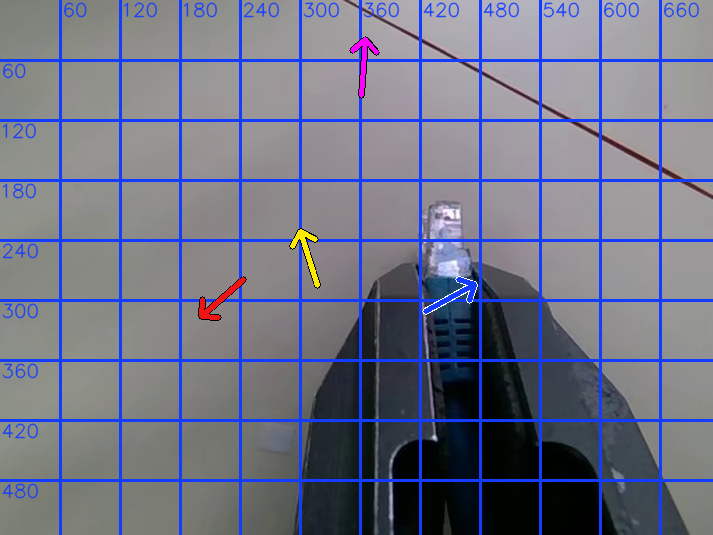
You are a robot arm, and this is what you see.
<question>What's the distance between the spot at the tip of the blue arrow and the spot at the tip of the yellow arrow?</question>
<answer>Approximately 4.4 centimeters.</answer>
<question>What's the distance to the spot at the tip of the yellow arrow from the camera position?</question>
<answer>About 11.6 centimeters.</answer>
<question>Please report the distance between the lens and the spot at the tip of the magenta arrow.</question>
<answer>The depth is 15.1 centimeters.</answer>
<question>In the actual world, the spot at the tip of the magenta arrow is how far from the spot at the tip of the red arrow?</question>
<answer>It comes to 9.2 centimeters.</answer>
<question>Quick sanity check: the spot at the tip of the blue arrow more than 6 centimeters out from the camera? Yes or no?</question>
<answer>yes</answer>
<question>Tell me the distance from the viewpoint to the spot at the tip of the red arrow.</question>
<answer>Looks like 10.5 centimeters.</answer>
